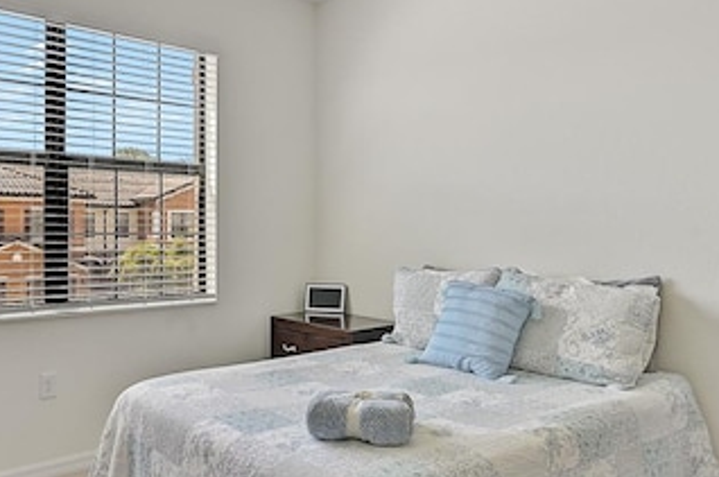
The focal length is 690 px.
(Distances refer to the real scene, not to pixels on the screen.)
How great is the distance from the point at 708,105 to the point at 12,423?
319 centimetres

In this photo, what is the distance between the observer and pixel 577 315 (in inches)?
110

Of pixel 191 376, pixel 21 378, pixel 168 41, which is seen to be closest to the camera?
pixel 191 376

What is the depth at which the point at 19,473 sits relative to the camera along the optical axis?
116 inches

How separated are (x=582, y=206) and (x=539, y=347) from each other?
2.32ft

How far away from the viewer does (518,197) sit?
3.37 m

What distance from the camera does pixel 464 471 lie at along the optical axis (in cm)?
178

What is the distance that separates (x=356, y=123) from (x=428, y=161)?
0.59 meters

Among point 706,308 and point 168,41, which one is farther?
point 168,41

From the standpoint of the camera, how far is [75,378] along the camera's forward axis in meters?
3.17

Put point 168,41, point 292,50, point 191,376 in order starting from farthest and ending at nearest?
point 292,50 → point 168,41 → point 191,376

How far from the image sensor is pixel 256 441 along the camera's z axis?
1.85m

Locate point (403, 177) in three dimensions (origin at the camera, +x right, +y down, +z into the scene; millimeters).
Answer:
(225, -343, 3860)

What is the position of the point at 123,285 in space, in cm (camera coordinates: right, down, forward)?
(-122, 24, 339)

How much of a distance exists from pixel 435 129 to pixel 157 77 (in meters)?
1.50

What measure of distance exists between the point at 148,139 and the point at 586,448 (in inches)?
98.3

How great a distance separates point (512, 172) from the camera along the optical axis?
339 centimetres

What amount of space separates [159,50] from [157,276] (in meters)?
1.20

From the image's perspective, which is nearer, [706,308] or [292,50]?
[706,308]

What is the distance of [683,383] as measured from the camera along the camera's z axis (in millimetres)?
2769

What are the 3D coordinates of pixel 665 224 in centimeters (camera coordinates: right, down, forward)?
(120, -6, 292)

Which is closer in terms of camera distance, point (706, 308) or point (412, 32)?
point (706, 308)

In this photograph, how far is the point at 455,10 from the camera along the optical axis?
11.8 ft
